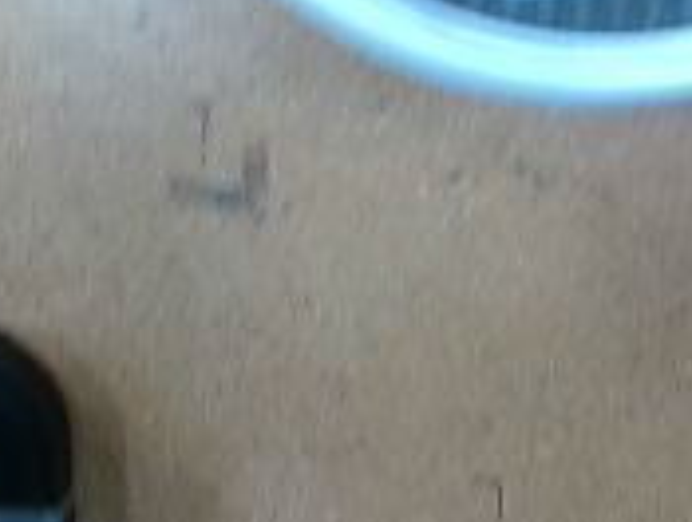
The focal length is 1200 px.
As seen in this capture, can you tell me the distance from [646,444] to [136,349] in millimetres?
242

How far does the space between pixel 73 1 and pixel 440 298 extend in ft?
0.674

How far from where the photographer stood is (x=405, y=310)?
0.551 meters

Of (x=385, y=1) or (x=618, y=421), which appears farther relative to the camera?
(x=618, y=421)

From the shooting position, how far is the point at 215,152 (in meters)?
0.537

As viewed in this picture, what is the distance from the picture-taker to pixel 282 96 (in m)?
0.529

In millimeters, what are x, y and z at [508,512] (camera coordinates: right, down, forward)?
(77, 120, 574)

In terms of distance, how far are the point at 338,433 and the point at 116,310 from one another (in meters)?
0.117

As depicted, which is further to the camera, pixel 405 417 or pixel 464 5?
pixel 405 417

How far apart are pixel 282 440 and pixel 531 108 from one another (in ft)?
0.634

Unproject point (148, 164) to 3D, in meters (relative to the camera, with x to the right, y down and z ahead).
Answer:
(-0.087, -0.043, 0.540)

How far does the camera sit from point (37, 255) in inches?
21.76

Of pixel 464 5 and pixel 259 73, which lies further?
pixel 259 73

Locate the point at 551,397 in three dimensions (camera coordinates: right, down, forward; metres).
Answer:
(0.096, 0.064, 0.558)

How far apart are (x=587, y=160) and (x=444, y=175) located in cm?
6.3

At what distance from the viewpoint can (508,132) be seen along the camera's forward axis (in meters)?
0.528

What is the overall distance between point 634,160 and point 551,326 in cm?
8.4

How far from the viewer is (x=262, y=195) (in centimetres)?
54.0

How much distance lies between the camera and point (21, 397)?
54.0 cm

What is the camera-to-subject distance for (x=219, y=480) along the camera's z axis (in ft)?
1.895

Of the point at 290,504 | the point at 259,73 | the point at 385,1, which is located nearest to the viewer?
the point at 385,1

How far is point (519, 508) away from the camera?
22.57 inches

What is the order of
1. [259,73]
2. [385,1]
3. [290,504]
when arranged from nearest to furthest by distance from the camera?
[385,1] → [259,73] → [290,504]
